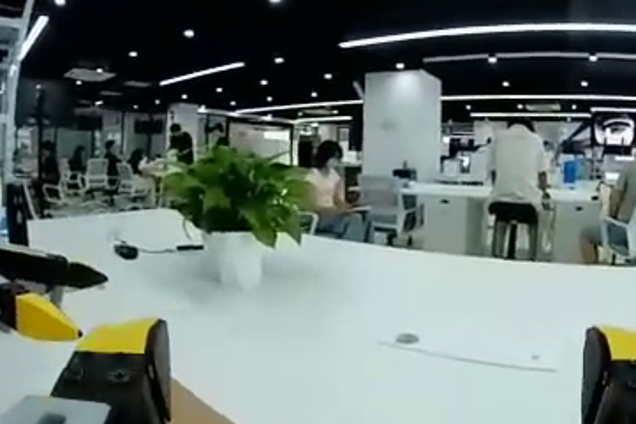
Give me the width of the plant near x=235, y=190, please. Use cm. Answer: About 18cm.
